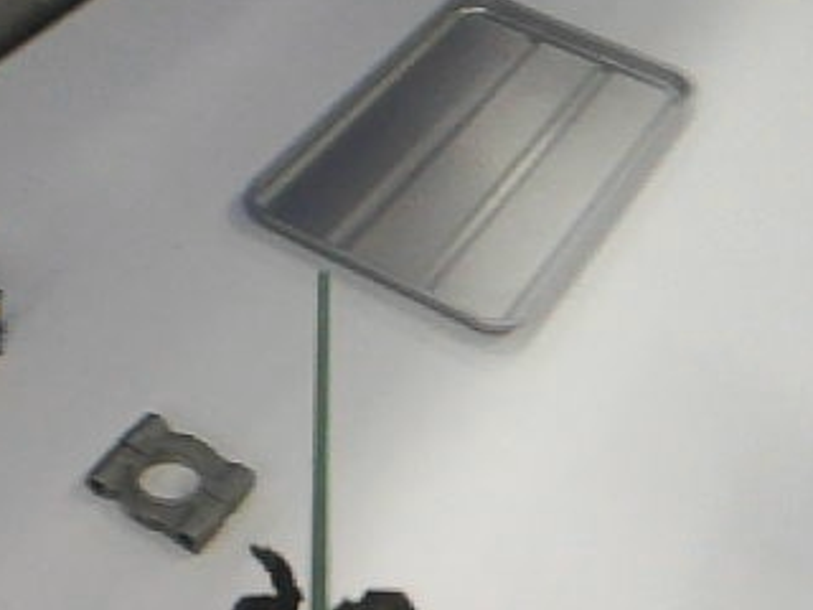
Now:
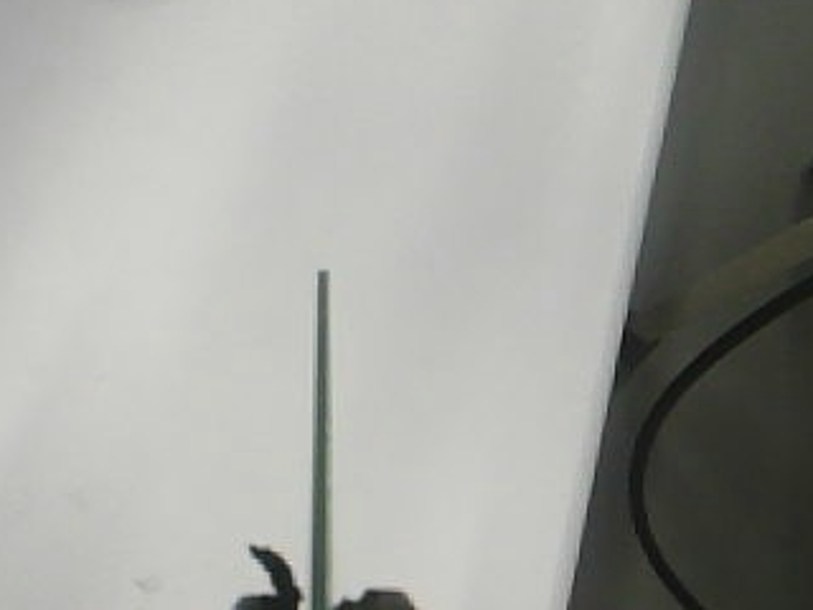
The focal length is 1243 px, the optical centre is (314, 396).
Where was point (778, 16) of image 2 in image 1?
out of view
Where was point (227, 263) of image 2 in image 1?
[544, 570]
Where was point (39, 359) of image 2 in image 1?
out of view
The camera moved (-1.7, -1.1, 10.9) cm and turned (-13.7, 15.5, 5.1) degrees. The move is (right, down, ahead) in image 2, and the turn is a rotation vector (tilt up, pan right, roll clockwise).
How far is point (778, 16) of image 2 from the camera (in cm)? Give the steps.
In image 1: out of view, so can't triangulate
Depth by eye ≈ 178.5 cm
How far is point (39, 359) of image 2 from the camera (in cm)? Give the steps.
In image 1: out of view, so can't triangulate
Depth by eye ≈ 33.7 cm
